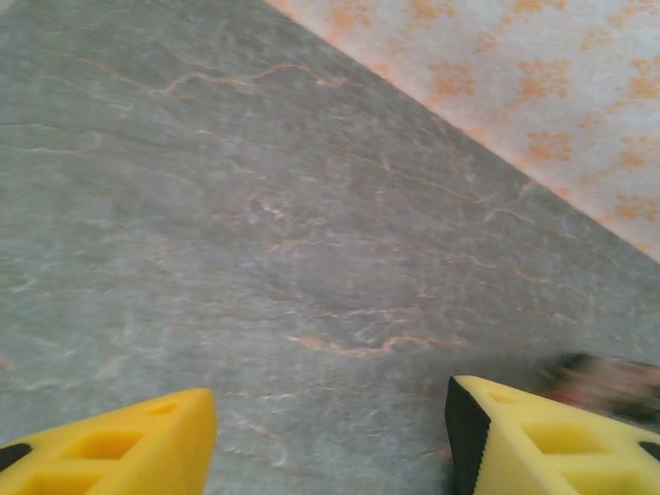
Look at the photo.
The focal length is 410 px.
Seen from the camera, of the surface at x=300, y=187 and the surface at x=571, y=180 the further one is the surface at x=571, y=180.
How much farther the surface at x=352, y=147 is than the surface at x=106, y=400 from the camera: 129 mm.
When the surface at x=590, y=194 and the surface at x=602, y=137 are compared by distance to the camera, the closer is the surface at x=602, y=137.
Measured in 3D, the distance from the surface at x=352, y=147 to the surface at x=590, y=194 is 318 mm.
The straight-line distance between the surface at x=106, y=400 and the surface at x=616, y=56 is 525 mm.
The surface at x=300, y=187 and the surface at x=602, y=137 sit about 336 mm from each other.
